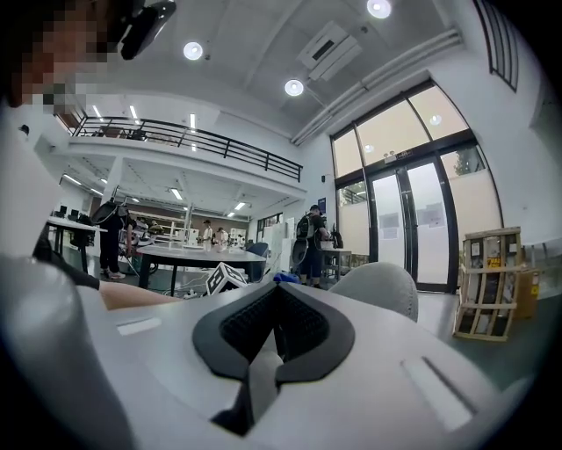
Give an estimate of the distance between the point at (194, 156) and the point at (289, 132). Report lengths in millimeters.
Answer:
~3617 mm
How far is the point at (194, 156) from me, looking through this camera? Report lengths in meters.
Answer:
2.641 m from the camera.
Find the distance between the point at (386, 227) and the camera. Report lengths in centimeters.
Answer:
The camera is 234.8 cm from the point at (386, 227).
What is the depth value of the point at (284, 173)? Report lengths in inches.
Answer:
It's 172.8 in away.
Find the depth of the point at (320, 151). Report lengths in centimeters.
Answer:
The camera is 404.4 cm from the point at (320, 151).
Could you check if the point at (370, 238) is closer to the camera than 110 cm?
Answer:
Nope.
